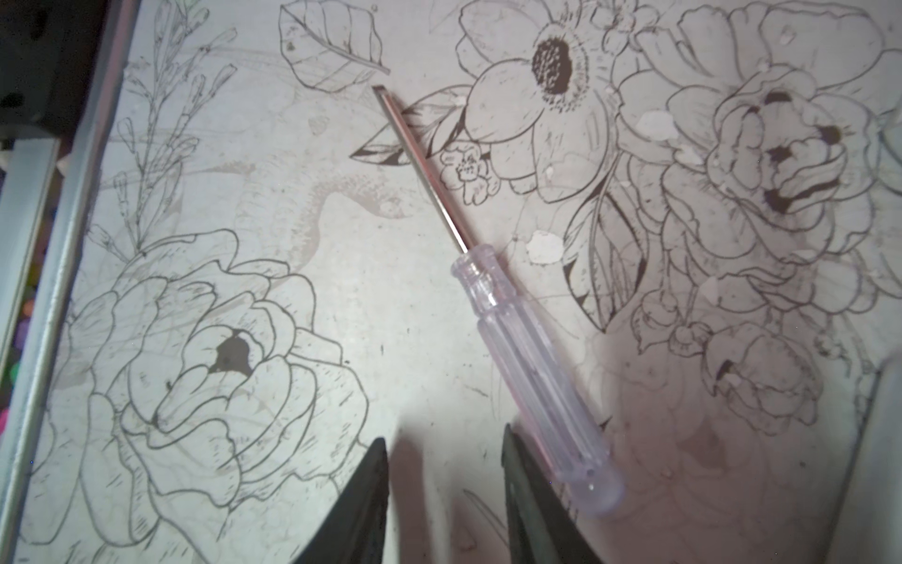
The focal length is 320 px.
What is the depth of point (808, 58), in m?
0.110
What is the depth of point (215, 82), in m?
0.135
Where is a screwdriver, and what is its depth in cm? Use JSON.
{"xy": [565, 431], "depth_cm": 9.4}
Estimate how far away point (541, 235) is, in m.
0.109
